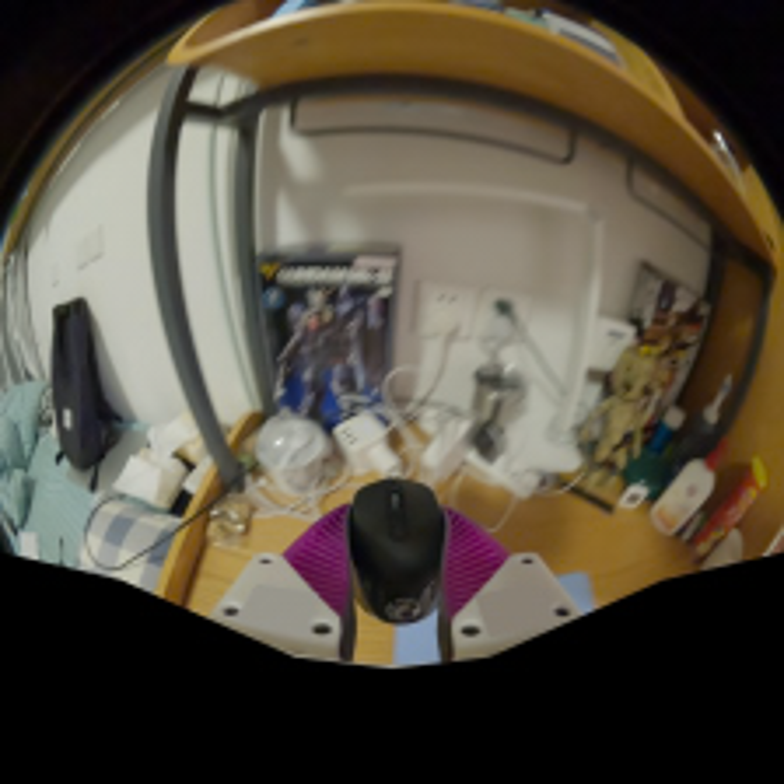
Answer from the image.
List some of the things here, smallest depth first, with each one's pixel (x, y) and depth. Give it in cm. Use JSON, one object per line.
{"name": "clear plastic container", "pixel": [292, 449], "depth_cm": 38.5}
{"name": "Gundam model box", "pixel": [327, 309], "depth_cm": 39.0}
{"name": "white power adapter", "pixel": [449, 446], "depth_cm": 40.9}
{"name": "white power adapter", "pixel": [362, 439], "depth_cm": 44.2}
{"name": "white wall socket", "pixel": [523, 306], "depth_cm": 44.5}
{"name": "white wall socket", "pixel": [439, 306], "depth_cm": 45.4}

